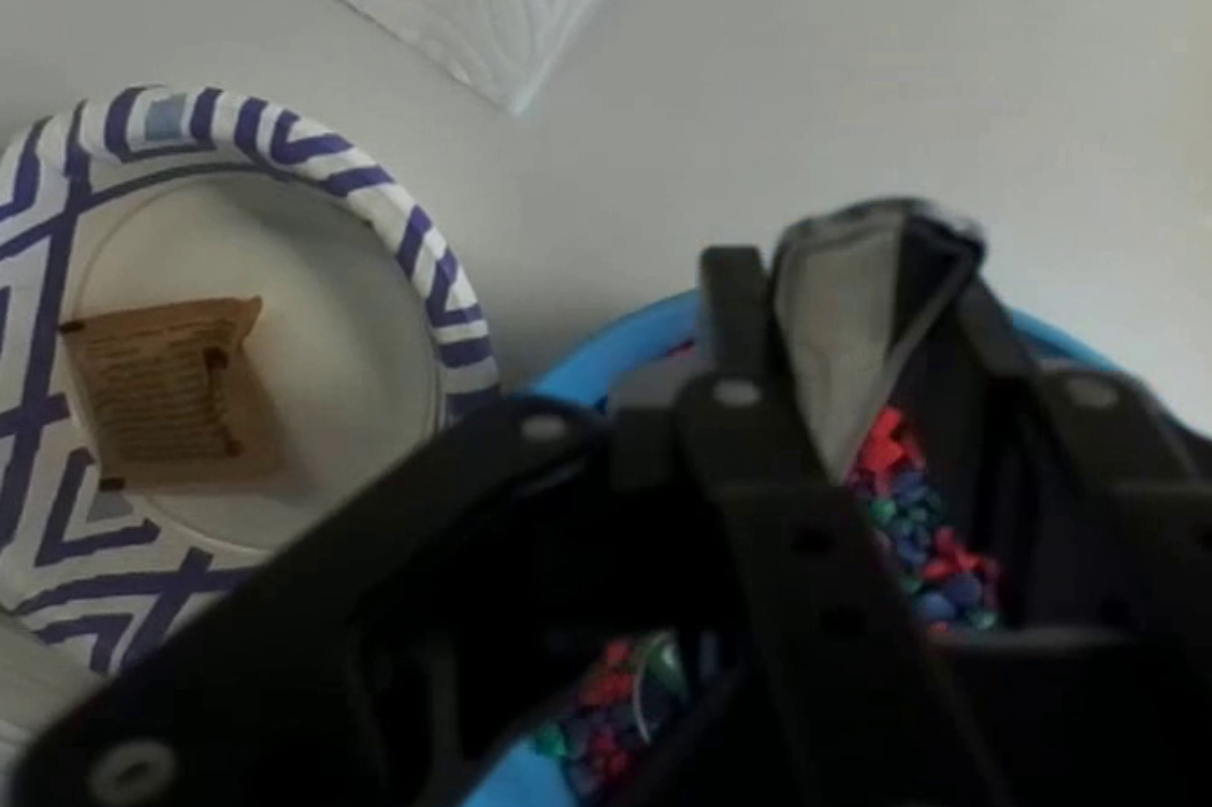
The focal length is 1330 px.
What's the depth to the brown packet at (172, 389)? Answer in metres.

0.335 m

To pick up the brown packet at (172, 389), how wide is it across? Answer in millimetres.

47 mm

